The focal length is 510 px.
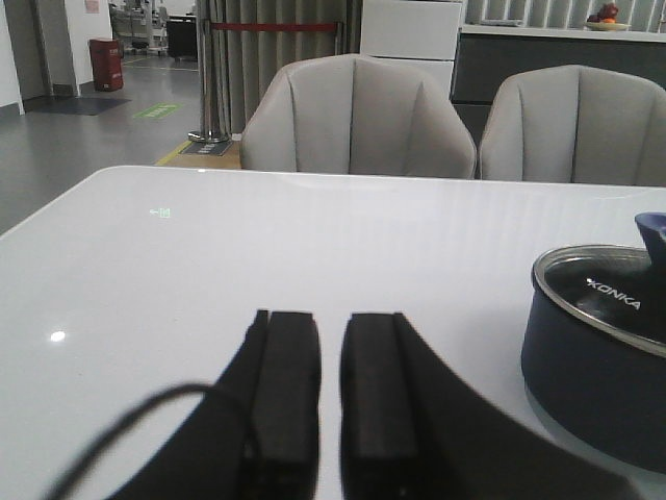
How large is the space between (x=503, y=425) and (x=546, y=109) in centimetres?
111.4

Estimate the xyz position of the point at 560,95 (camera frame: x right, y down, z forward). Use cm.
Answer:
(47.5, -27.9, 108.2)

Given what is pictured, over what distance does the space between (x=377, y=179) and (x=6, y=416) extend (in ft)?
1.998

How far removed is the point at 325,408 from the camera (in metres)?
0.357

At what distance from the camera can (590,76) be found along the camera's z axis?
1.089 metres

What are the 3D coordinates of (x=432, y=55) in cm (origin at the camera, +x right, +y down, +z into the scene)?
(50.3, -87.9, 261.8)

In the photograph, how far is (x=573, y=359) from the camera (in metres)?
0.325

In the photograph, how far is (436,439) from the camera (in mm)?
75

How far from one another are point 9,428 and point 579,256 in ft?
1.360

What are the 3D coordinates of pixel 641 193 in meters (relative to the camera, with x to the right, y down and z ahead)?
(0.492, -0.057, 0.826)

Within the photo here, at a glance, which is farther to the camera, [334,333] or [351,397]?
[334,333]

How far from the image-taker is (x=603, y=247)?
42.0 cm

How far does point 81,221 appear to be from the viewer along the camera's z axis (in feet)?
2.069

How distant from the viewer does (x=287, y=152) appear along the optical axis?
3.351ft

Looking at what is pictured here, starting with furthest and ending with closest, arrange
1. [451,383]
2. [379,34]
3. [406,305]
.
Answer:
[379,34]
[406,305]
[451,383]

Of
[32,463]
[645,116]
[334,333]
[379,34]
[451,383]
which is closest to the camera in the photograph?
[451,383]

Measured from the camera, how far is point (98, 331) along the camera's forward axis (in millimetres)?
429

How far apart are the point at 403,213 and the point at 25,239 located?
0.460 metres

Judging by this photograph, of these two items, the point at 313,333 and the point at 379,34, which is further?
the point at 379,34

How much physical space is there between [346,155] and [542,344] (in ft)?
2.561

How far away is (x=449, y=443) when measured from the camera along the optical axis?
0.240 ft

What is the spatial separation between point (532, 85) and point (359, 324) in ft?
3.583

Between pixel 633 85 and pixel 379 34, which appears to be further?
pixel 379 34
